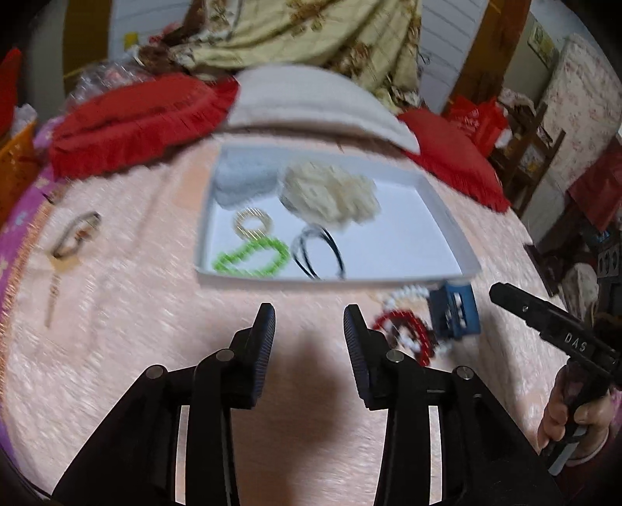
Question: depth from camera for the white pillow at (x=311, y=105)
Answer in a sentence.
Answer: The white pillow at (x=311, y=105) lies at roughly 0.363 meters from the camera.

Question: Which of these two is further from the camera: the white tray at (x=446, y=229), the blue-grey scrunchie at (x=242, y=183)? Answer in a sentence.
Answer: Between the white tray at (x=446, y=229) and the blue-grey scrunchie at (x=242, y=183), the more distant from the lens is the white tray.

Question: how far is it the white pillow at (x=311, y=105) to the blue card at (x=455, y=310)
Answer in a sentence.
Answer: The white pillow at (x=311, y=105) and the blue card at (x=455, y=310) sit about 0.385 meters from each other.

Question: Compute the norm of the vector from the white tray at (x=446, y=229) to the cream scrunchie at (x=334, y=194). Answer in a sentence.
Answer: The white tray at (x=446, y=229) and the cream scrunchie at (x=334, y=194) sit about 0.198 meters from each other.

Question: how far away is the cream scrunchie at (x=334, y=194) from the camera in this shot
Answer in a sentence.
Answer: As far as I can tell, the cream scrunchie at (x=334, y=194) is 0.264 meters from the camera.

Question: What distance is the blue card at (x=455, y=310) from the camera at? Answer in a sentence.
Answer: From where the picture was taken, the blue card at (x=455, y=310) is about 0.215 meters away.

